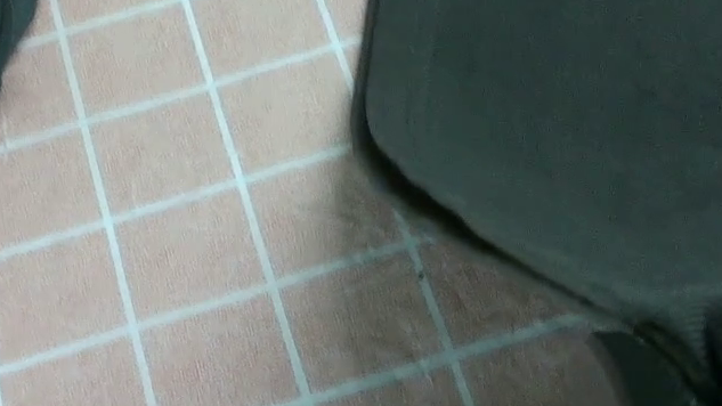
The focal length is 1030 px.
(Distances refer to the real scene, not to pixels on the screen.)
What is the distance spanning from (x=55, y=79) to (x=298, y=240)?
4.37 inches

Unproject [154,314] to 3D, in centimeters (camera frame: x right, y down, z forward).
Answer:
(-6.9, 3.7, 34.0)

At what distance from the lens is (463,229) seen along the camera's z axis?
0.346 metres

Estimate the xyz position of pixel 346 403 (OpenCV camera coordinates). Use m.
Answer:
(-0.005, 0.063, 0.329)

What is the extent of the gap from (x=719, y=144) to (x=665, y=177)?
21 mm

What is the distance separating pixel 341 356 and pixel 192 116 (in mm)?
101

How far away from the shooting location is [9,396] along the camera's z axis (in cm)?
33.2

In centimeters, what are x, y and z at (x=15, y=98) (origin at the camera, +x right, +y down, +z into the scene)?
(-12.7, -3.8, 36.9)

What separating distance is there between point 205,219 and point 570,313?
0.124 meters

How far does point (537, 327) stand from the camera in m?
0.336

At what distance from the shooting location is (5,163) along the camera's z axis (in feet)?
1.181

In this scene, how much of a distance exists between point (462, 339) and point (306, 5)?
13.6 centimetres

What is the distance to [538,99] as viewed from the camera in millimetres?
352

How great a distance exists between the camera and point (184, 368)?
334mm

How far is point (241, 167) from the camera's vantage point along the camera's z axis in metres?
0.358

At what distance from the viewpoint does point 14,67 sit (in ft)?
1.226

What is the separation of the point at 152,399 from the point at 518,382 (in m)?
0.116

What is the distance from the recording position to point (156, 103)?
0.367 meters
